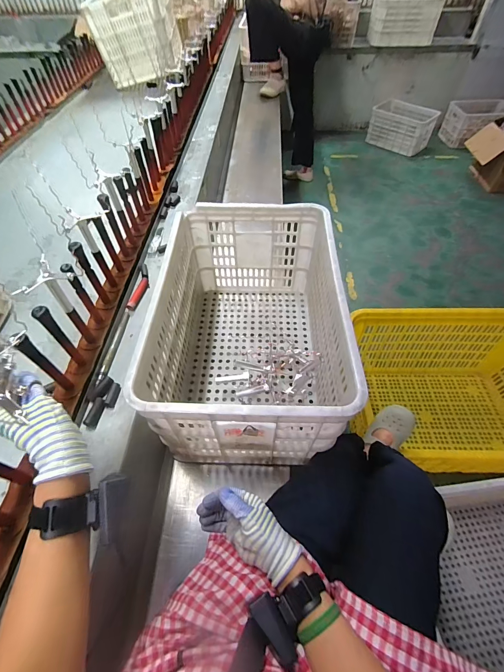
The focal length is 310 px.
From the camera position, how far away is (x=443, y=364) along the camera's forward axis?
1.658 metres

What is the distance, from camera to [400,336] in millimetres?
1483

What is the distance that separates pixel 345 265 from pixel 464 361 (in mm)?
1019

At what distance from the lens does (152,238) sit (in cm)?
85.1

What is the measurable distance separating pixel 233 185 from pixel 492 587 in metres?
1.841

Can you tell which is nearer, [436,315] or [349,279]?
[436,315]

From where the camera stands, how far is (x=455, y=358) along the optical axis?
162.4 centimetres

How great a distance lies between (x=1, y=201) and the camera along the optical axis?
3.595ft

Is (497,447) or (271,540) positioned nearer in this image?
(271,540)

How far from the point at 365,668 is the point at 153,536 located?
0.400 m

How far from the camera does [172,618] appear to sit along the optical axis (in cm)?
40.4

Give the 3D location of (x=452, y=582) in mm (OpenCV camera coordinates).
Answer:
(705, 865, 1091)

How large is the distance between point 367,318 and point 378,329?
9.0 cm

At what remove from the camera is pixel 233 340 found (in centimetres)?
85.4

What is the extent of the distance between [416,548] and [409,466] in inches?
4.29

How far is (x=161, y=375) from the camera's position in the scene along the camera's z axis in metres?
0.591

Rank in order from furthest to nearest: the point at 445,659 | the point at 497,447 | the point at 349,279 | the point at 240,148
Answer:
the point at 349,279
the point at 240,148
the point at 497,447
the point at 445,659

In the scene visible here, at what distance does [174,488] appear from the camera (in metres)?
0.637

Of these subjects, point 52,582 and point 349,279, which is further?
point 349,279

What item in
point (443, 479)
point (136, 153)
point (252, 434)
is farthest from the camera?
point (443, 479)

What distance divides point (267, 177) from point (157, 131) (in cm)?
63.0

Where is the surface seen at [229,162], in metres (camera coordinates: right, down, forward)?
(-0.116, -0.875, 1.566)

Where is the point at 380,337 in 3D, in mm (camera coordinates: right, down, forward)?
(614, 7, 1481)
